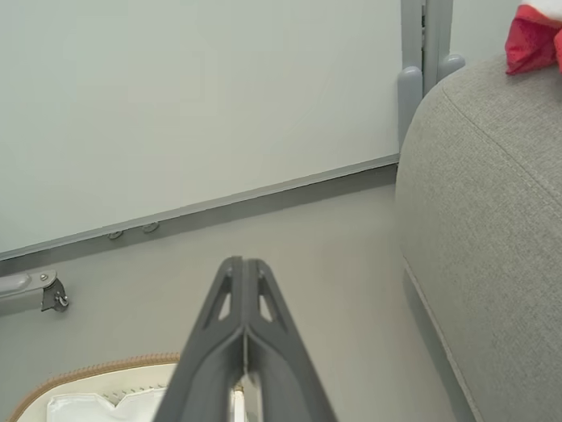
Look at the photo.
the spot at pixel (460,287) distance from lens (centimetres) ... 35.5
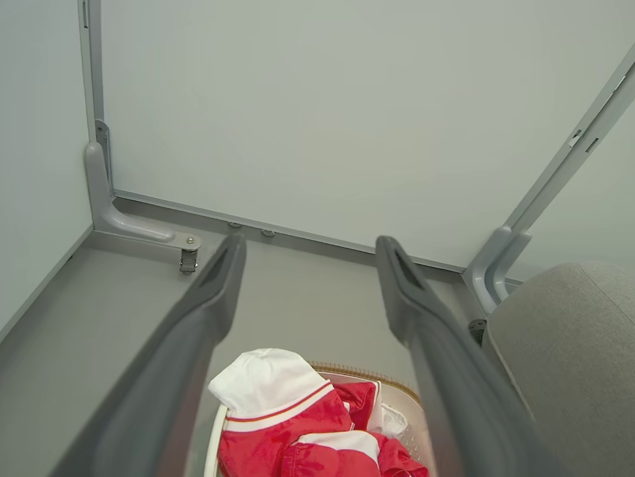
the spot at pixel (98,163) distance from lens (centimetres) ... 53.7
